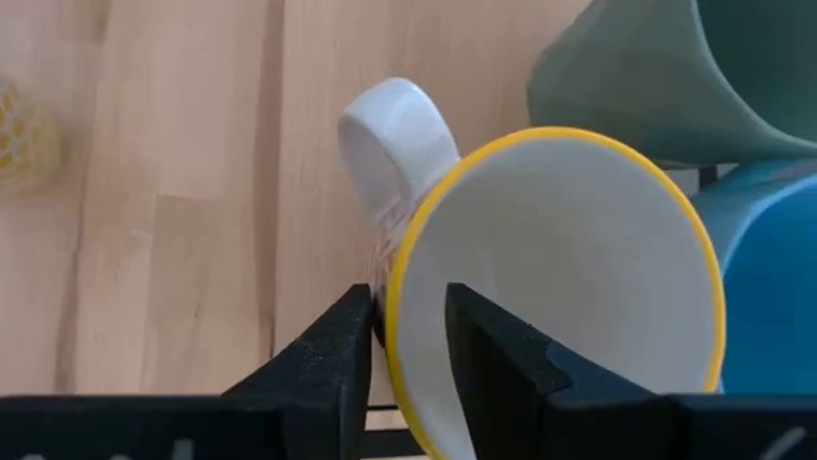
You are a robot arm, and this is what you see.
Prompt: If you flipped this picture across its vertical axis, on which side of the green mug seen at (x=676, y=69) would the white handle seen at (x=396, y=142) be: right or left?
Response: Right

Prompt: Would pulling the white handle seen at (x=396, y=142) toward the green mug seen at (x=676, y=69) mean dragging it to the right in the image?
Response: Yes

